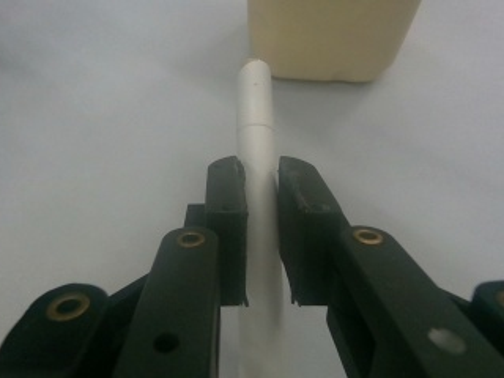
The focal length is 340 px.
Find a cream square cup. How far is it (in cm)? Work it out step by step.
Location: (333, 37)
Endpoints: (251, 41), (402, 41)
Size in the image = 402 − 251 = 151 px
Actual size ≈ 7.8 cm
Depth = focal length × actual size / size in the image = 340 × 7.8 / 151 = 17.6 cm
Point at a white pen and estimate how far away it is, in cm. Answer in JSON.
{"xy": [254, 111], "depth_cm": 10.2}
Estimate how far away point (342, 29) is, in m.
0.16
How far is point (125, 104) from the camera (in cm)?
20.1
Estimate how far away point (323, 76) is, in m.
0.19
